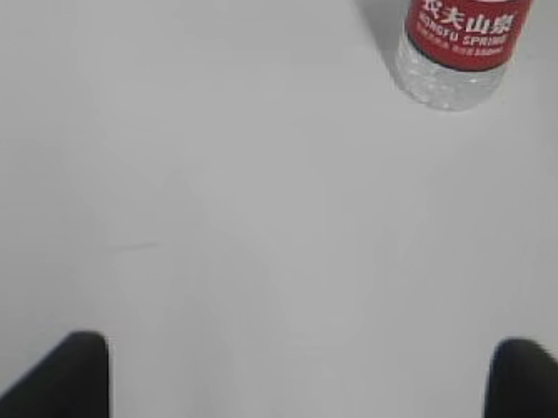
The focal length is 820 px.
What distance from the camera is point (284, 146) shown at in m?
0.438

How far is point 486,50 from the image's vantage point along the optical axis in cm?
41.5

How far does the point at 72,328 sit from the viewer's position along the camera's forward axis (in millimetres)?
369

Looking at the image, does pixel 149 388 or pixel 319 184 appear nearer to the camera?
pixel 149 388

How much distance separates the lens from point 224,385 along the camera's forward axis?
35.7 centimetres

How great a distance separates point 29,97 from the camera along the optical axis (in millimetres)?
448

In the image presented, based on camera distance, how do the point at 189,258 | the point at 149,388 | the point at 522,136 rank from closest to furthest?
the point at 149,388
the point at 189,258
the point at 522,136

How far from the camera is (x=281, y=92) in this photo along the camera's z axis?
462mm

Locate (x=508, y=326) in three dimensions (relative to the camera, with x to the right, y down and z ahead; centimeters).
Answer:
(10.5, 5.4, 38.1)

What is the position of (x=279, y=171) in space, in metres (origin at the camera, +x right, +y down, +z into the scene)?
(0.000, -0.020, 0.427)

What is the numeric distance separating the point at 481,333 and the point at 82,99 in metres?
0.242

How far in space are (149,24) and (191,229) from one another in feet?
0.501

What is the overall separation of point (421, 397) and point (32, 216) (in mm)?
202

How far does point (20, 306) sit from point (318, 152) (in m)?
0.167

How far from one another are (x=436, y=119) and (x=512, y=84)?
0.057 meters

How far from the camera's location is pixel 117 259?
0.391 m

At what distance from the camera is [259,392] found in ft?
1.168

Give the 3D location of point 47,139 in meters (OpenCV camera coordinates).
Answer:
(-0.121, -0.037, 0.432)

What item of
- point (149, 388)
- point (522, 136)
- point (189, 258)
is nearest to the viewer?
point (149, 388)

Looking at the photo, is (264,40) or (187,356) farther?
(264,40)

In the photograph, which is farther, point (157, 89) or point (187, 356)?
point (157, 89)

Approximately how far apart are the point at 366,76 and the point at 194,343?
19.4 centimetres

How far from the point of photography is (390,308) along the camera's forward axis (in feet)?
1.258
